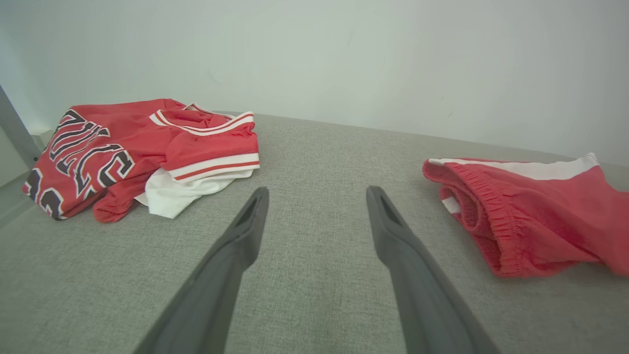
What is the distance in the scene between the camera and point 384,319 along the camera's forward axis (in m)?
0.160

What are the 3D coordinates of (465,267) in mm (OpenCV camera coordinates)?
(124, 67, 191)

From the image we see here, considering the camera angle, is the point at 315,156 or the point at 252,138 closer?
the point at 252,138

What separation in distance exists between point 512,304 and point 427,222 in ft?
0.287

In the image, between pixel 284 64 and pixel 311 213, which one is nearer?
pixel 311 213

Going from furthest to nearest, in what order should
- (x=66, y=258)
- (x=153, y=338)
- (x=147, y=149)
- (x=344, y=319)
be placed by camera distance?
(x=147, y=149) → (x=66, y=258) → (x=344, y=319) → (x=153, y=338)

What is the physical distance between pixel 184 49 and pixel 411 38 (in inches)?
20.06

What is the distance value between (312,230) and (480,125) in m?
0.579

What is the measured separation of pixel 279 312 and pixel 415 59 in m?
0.559

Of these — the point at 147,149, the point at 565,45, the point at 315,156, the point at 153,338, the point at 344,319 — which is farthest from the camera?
the point at 565,45

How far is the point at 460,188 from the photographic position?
0.221m

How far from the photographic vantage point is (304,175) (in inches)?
10.68

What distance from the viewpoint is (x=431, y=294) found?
61 mm

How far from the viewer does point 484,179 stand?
203 mm

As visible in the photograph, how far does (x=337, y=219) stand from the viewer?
0.222 m

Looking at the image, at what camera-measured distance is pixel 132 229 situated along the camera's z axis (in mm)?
203

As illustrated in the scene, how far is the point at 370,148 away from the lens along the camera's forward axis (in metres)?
0.341

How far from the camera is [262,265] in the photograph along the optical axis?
183mm

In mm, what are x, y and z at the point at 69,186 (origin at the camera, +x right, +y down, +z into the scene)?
(-233, -1, 213)

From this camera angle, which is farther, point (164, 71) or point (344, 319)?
point (164, 71)

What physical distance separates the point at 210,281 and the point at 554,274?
0.248m

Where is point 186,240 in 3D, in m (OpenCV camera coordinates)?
(-0.107, 0.045, 0.197)

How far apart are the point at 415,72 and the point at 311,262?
51.3 cm
